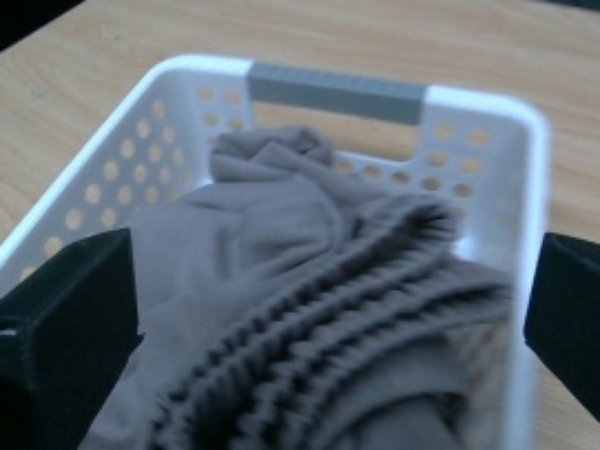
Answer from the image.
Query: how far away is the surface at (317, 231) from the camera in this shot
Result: Approximately 16.8 centimetres.
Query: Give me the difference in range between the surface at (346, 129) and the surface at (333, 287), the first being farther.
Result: Approximately 16.9 centimetres.
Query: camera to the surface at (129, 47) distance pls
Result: Approximately 38.2 centimetres.
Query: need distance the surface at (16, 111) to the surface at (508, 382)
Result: Approximately 35.8 centimetres.
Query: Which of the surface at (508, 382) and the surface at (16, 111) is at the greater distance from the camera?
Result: The surface at (16, 111).
